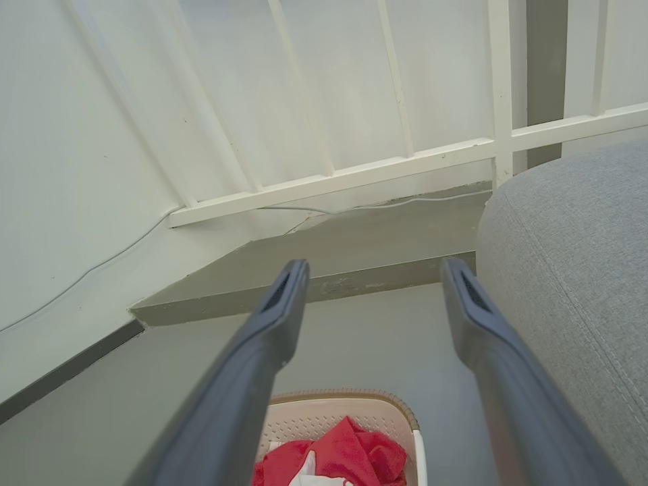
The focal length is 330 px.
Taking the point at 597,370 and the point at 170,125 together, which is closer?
the point at 597,370

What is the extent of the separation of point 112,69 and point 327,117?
0.498m

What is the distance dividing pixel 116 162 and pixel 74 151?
3.14 inches

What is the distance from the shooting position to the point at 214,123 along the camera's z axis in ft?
2.970

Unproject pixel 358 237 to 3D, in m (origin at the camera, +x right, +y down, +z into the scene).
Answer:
(0.092, -0.014, 0.869)

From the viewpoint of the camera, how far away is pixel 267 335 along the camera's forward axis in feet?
0.271

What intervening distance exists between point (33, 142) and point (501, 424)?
96.1 centimetres

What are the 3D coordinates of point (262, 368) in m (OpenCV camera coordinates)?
(-0.014, 0.029, 0.077)

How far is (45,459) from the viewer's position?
0.695 metres

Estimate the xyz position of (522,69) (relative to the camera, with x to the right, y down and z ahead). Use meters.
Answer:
(0.501, -0.441, 0.772)

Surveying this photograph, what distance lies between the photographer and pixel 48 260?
2.651 ft

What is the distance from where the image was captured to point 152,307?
0.924 metres

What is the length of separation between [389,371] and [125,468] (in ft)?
1.627

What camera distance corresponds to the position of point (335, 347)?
671 millimetres

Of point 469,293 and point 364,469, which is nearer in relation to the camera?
point 469,293

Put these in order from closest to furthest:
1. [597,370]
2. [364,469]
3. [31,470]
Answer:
[597,370], [364,469], [31,470]

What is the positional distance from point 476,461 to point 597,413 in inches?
11.90

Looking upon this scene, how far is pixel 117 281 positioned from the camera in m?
0.900

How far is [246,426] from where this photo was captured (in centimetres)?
6.7

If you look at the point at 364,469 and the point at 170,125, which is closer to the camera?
the point at 364,469

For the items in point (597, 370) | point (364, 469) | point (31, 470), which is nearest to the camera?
point (597, 370)

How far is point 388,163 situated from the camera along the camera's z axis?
2.443 ft

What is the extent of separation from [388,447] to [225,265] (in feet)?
2.261
